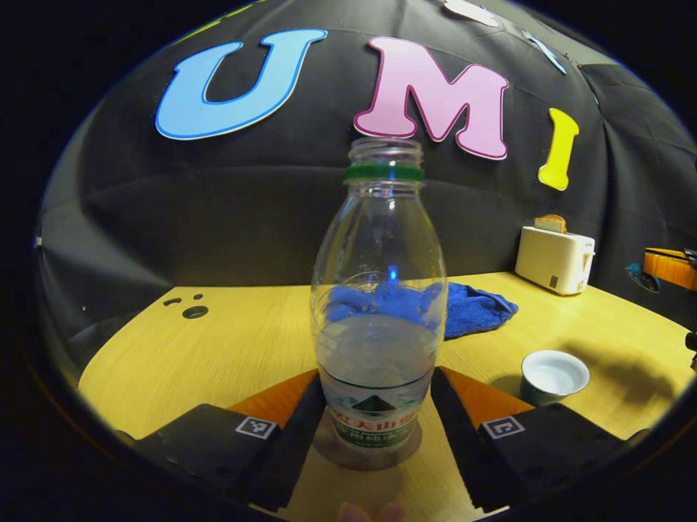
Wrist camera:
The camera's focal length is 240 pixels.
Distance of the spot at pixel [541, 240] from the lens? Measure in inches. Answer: About 17.5 in
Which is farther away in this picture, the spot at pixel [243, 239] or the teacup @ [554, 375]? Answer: The spot at pixel [243, 239]
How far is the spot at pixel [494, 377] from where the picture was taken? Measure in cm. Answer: About 19.2 cm
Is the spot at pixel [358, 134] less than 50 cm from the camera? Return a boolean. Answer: True
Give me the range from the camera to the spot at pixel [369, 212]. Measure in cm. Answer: About 8.6 cm
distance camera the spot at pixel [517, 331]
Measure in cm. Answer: About 27.5 cm
